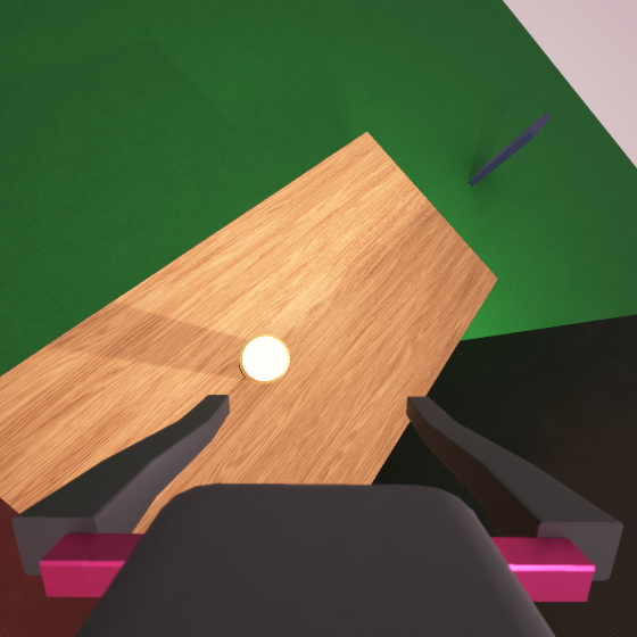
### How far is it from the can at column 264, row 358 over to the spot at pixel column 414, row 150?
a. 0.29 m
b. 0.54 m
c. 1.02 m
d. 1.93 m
d

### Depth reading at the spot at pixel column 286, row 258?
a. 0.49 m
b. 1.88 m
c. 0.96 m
a

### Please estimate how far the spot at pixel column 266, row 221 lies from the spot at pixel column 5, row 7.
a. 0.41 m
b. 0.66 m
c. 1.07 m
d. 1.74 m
d

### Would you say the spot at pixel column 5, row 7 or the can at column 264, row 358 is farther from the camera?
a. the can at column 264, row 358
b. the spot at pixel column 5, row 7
b

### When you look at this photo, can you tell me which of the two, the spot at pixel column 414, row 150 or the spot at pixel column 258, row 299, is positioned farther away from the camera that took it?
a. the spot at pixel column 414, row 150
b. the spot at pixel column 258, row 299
a

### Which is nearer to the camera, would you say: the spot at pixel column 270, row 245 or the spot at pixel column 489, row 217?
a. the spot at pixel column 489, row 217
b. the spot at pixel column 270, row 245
b

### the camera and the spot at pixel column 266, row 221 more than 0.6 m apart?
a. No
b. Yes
a

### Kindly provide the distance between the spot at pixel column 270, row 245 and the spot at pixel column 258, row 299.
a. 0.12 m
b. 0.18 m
a

